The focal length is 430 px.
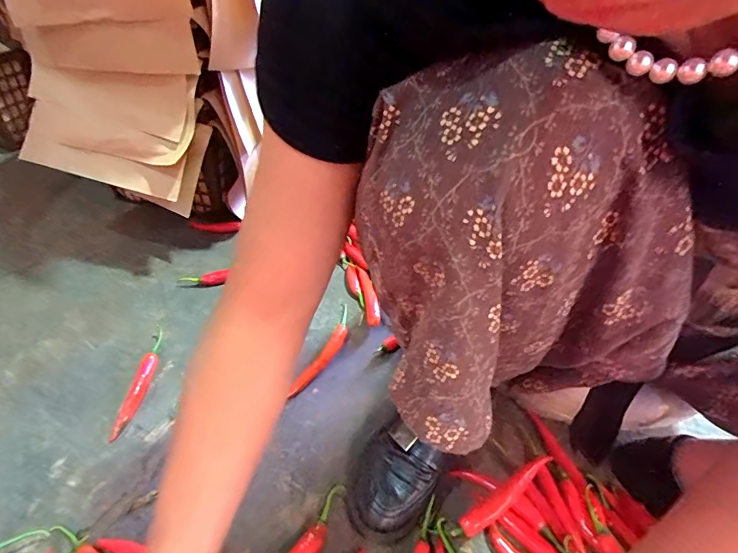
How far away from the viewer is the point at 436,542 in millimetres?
455

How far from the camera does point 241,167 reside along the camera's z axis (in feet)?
2.326

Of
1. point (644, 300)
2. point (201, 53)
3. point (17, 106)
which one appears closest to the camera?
point (644, 300)

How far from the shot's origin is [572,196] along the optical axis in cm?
17.5

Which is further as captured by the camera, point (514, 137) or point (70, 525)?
point (70, 525)

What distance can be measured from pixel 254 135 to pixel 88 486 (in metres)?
0.546

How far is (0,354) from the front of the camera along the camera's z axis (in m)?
0.581

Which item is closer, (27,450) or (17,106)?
(27,450)

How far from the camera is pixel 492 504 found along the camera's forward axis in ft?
1.540

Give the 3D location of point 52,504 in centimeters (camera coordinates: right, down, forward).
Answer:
(-34.8, 25.1, 43.8)

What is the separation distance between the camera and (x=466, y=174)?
178mm

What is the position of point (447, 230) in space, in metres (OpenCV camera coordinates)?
(0.033, -0.019, 0.188)

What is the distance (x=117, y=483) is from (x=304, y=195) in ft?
1.430

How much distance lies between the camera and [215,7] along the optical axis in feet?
1.756

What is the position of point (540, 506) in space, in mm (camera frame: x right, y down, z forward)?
(181, 247, 487)

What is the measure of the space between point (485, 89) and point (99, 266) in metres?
0.719

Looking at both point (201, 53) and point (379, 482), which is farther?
point (201, 53)

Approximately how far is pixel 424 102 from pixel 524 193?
0.059 m

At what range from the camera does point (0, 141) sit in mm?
956

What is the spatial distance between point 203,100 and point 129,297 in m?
0.329

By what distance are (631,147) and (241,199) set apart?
2.288 feet

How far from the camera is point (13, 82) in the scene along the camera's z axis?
2.959 ft

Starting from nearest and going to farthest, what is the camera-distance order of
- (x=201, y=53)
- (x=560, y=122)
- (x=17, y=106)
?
(x=560, y=122) → (x=201, y=53) → (x=17, y=106)
